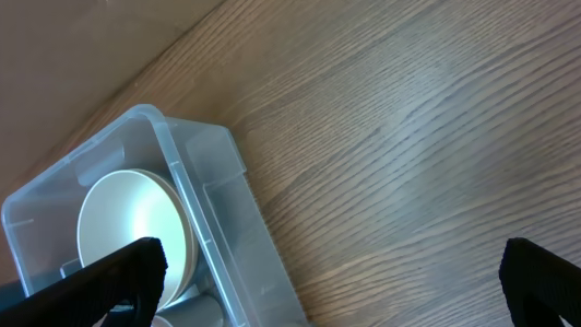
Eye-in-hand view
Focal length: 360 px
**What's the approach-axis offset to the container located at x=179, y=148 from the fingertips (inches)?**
9.2

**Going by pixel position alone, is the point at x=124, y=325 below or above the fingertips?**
below

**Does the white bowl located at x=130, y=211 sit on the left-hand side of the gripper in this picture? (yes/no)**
yes

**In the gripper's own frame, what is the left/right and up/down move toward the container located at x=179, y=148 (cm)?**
left 14.7 and down 9.0

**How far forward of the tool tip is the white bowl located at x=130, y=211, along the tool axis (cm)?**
28.8

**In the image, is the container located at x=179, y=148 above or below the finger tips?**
above

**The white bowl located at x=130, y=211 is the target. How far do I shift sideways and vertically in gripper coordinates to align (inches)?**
left 9.9 and down 8.2

